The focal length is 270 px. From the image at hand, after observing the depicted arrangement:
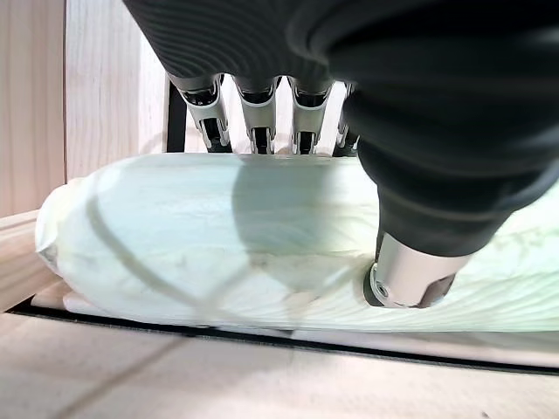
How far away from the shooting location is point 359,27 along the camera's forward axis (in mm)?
47

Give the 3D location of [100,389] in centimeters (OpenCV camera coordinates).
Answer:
(-5.5, 4.9, 8.1)

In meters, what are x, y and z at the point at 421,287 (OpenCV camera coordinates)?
(0.041, 0.018, 0.082)

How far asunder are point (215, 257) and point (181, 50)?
2.60 inches

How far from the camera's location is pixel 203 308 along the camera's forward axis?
111 mm

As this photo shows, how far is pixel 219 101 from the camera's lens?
127mm

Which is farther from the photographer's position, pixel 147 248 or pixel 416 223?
pixel 147 248

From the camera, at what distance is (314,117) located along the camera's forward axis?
0.473 ft

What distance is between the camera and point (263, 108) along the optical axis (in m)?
0.139

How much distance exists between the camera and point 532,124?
0.149 feet

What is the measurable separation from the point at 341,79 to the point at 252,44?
2.3 cm

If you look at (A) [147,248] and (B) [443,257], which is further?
(A) [147,248]

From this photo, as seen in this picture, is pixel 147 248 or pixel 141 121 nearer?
pixel 147 248

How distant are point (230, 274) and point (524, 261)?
0.109 meters

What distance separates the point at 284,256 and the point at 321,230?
1.7 cm

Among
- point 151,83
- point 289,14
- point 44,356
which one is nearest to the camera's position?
point 289,14

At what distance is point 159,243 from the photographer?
10.3 cm

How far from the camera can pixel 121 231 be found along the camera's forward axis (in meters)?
0.101

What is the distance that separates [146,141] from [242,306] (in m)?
0.129

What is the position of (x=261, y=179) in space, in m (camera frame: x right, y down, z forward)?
(-0.009, -0.018, 0.105)

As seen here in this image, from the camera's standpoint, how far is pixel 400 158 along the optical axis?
0.061 metres

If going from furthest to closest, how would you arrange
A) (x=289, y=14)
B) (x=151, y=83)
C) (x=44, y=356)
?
(x=151, y=83), (x=44, y=356), (x=289, y=14)

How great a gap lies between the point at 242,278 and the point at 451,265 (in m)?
0.070
